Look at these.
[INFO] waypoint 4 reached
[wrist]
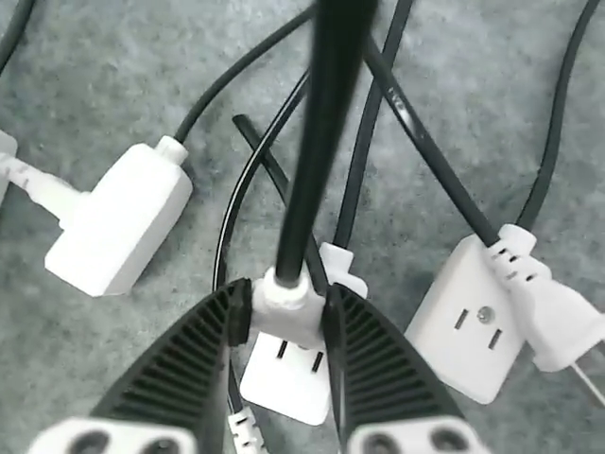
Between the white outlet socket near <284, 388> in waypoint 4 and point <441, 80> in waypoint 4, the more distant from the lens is point <441, 80> in waypoint 4.
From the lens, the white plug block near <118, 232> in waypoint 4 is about 133 millimeters away.
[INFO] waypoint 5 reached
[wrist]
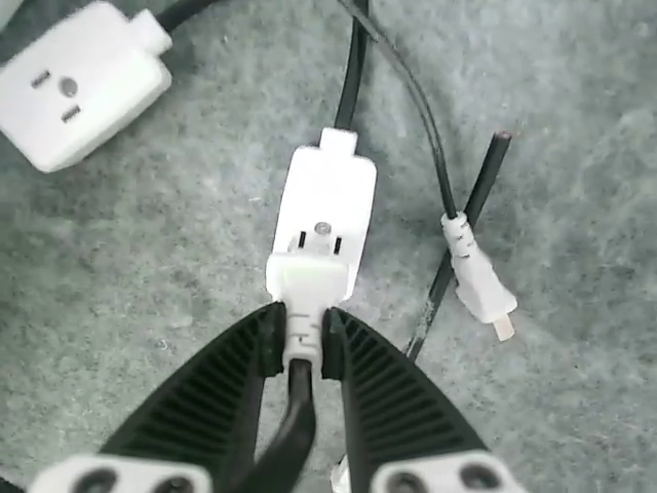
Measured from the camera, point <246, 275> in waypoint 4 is 158 millimeters away.
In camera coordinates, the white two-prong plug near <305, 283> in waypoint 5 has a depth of 139 millimeters.
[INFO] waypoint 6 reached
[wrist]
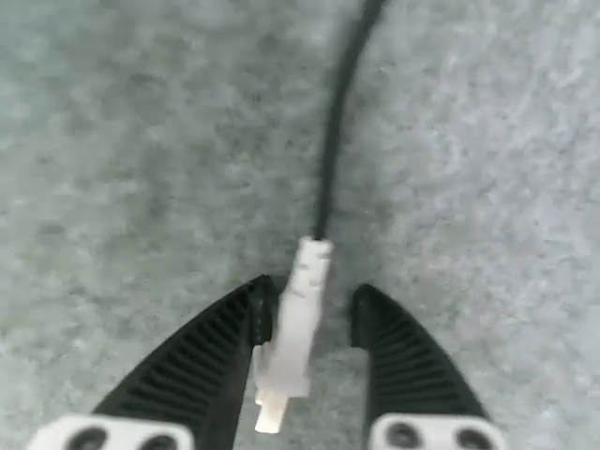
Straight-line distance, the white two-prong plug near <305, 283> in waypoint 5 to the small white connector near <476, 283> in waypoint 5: 63 millimeters.
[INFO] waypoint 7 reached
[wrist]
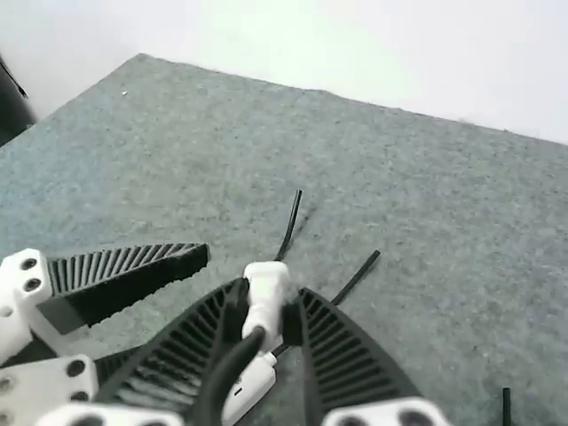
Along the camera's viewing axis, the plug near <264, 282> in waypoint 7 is 118 millimeters out.
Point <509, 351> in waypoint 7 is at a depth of 295 millimeters.
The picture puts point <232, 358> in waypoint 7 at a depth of 92 millimeters.
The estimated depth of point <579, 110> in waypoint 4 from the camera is 160 millimeters.
